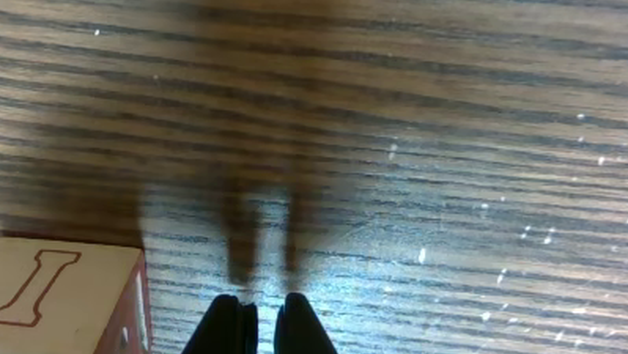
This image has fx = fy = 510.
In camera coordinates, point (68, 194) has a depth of 9 centimeters.
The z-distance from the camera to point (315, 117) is 9 centimeters.
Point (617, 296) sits 11 centimeters from the camera.
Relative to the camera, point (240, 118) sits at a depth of 9 centimeters.
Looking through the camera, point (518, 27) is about 8 centimeters away.
